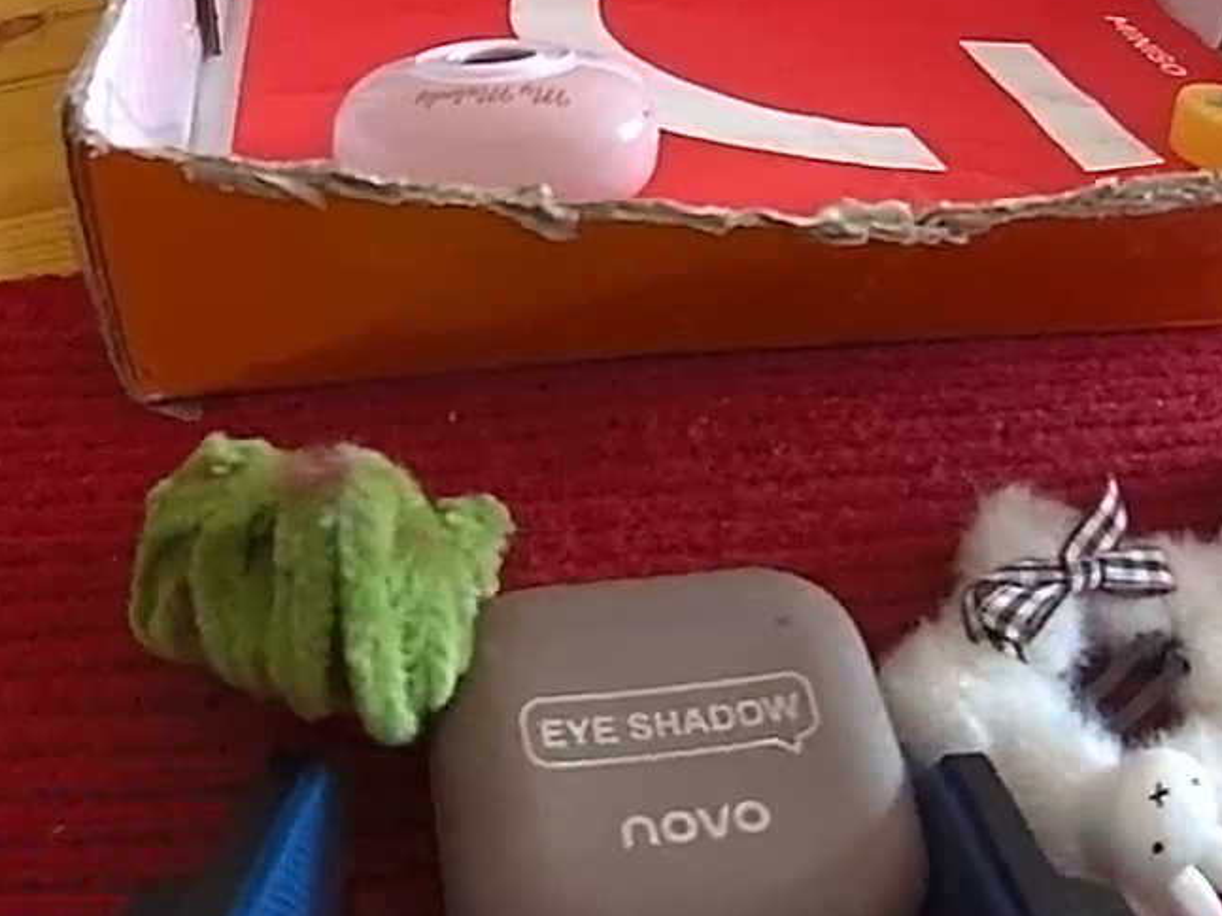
**Jaw opening for the green fuzzy scrunchie (millimeters)? No need to be exact.**
I'd say 27 millimetres.

**How far does the green fuzzy scrunchie lie from the point of view of this shot (millimeters)? No need to be exact.**
The camera is 108 millimetres from the green fuzzy scrunchie.

**From the camera, how far is the grey eye shadow case (millimeters)? No need to be exact.**
It's 108 millimetres away.

